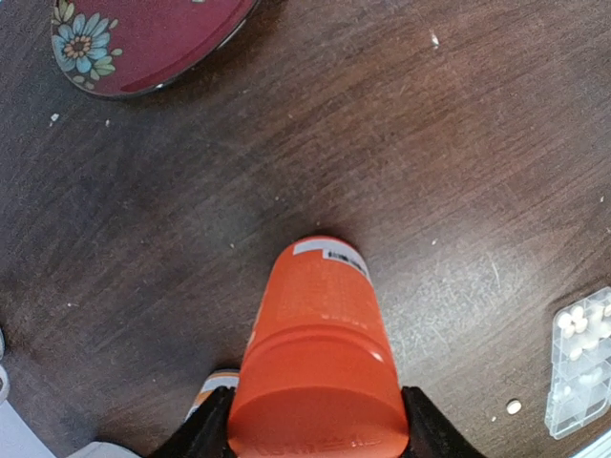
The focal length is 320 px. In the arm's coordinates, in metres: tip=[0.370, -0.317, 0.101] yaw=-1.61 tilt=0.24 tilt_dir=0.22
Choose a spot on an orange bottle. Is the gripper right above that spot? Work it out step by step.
Orange bottle: at (319, 391)
Going straight down, the gripper lands at: (327, 300)
Gap right in the image ≈ 0.002 m
Gap up in the image ≈ 0.023 m (measured parallel to the ground, though from here the point appears below the landing spot)
Image right, in the arm's axes = (cos(yaw), sin(yaw)) = (cos(-1.61), sin(-1.61)) = (-0.039, -0.999)
Image up, in the arm's axes = (-sin(yaw), cos(yaw)) = (0.999, -0.039)
Move = gap right × image right + gap up × image up = 0.002 × (-0.039, -0.999) + 0.023 × (0.999, -0.039) = (0.023, -0.003) m
Goal = tip + move = (0.370, -0.317) + (0.023, -0.003) = (0.393, -0.320) m
Distance to move = √(0.023² + (-0.003)²) = 0.023 m
Lined up (within 0.02 m)? 0.023 ≥ 0.02, so no
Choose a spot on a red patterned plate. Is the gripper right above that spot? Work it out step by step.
Red patterned plate: at (117, 48)
Going straight down, the gripper lands at: (327, 300)
Gap right in the image ≈ -0.126 m
Gap up in the image ≈ 0.155 m
Image right, in the arm's axes = (cos(yaw), sin(yaw)) = (cos(-1.61), sin(-1.61)) = (-0.039, -0.999)
Image up, in the arm's axes = (-sin(yaw), cos(yaw)) = (0.999, -0.039)
Move = gap right × image right + gap up × image up = -0.126 × (-0.039, -0.999) + 0.155 × (0.999, -0.039) = (0.160, 0.120) m
Goal = tip + move = (0.370, -0.317) + (0.160, 0.120) = (0.530, -0.197) m
Distance to move = √(0.160² + 0.120²) = 0.200 m
Lined up (within 0.02 m)? 0.200 ≥ 0.02, so no
